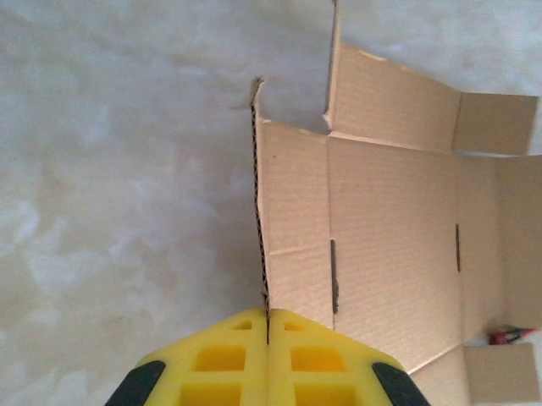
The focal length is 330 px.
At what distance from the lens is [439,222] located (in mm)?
246

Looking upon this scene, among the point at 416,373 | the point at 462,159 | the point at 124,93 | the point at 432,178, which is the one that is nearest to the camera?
the point at 124,93

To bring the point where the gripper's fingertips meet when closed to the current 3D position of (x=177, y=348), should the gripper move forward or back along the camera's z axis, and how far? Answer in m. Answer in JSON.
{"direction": "back", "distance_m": 0.025}

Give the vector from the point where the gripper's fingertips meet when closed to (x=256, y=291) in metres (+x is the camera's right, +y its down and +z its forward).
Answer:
(-0.007, 0.020, 0.118)

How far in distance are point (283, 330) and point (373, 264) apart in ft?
0.444

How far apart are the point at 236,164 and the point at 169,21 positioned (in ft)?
0.333

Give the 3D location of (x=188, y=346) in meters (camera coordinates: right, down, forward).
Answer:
(-0.016, 0.030, 0.070)

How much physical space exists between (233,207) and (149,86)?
0.297ft

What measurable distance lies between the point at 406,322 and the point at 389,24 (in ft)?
0.787

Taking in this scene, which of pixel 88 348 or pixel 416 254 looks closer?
pixel 88 348

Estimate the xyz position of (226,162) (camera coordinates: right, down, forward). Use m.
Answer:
(-0.025, -0.028, 0.215)

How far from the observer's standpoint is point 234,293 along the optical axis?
0.206m

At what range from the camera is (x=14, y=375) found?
0.163 m

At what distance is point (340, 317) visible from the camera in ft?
0.591

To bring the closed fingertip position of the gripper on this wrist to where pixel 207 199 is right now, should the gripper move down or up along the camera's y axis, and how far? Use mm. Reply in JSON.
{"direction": "up", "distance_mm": 38}

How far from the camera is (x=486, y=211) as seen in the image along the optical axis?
282 millimetres

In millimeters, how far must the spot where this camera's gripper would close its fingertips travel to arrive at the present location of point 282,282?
56

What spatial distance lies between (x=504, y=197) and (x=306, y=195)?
0.225 meters

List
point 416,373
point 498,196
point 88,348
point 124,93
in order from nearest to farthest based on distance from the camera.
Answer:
point 88,348 → point 124,93 → point 416,373 → point 498,196

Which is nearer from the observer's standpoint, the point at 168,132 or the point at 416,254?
the point at 168,132

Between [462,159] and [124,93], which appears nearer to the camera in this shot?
[124,93]

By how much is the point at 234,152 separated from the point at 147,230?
73 millimetres

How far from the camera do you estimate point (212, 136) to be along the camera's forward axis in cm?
21.4

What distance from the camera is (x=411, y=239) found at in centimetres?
22.3

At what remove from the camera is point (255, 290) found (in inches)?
8.32

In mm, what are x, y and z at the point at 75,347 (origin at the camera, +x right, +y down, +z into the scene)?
(-100, 74, 173)

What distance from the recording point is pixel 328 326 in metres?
0.172
